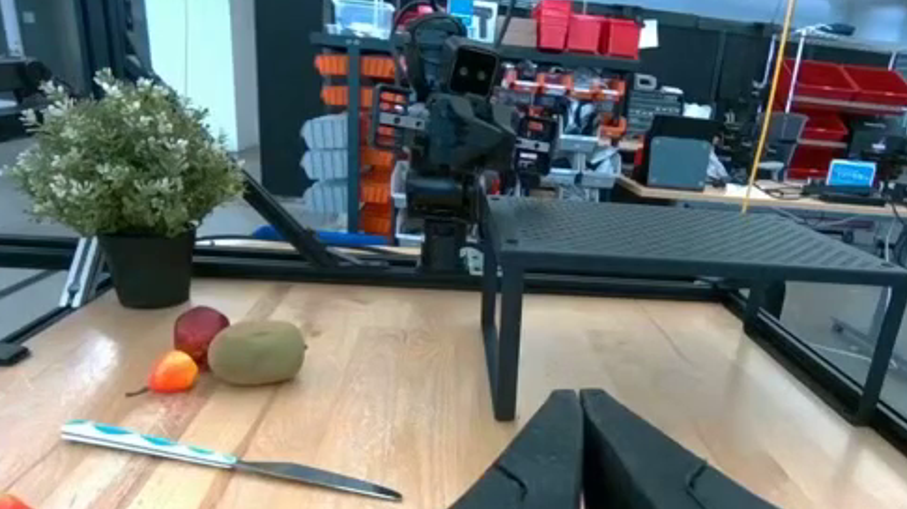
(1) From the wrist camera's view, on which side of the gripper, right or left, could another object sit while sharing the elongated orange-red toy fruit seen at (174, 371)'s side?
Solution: left
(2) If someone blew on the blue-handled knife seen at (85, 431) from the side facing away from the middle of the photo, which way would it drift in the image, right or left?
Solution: right
